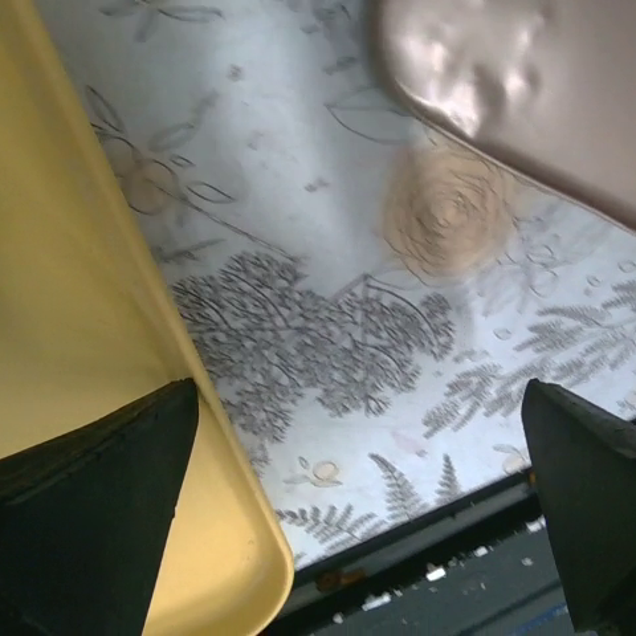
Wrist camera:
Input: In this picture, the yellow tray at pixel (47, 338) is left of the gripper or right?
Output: left
